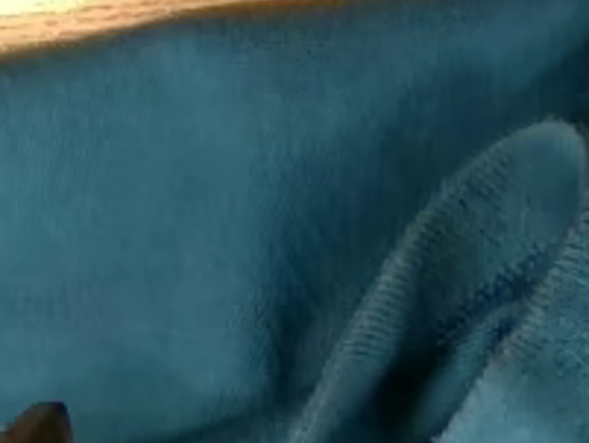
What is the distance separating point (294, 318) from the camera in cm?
18.9

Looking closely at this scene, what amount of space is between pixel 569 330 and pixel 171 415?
0.371 ft

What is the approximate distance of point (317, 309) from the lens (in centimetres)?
18.6

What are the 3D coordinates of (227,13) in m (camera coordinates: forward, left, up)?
(0.167, 0.012, 0.037)

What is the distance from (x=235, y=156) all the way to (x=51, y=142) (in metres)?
0.04

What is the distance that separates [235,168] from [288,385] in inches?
1.81

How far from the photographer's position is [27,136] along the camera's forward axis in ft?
0.62

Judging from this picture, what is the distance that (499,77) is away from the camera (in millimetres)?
155

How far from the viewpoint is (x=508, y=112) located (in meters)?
0.16

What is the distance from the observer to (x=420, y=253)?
0.467 ft

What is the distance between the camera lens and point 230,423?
0.666 feet

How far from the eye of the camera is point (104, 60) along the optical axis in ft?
0.58

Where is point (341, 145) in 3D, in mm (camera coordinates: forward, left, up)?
(170, -9, 14)

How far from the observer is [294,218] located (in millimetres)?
179

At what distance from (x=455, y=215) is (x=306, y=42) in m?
0.04

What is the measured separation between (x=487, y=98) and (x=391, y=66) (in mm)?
17

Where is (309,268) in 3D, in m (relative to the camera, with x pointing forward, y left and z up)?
(0.183, -0.003, -0.008)
